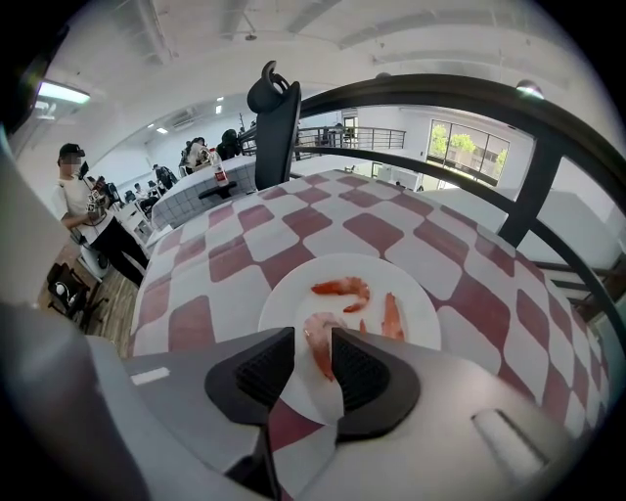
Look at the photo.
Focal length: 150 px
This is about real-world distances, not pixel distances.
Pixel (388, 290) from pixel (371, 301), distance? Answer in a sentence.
Pixel (371, 301) lies at a distance from pixel (388, 290) of about 0.021 meters.

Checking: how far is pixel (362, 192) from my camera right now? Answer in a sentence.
The estimated depth of pixel (362, 192) from the camera is 0.311 meters.

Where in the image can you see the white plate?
(289, 295)

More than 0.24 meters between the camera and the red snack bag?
I'd need a view that shows the red snack bag, and this one doesn't.

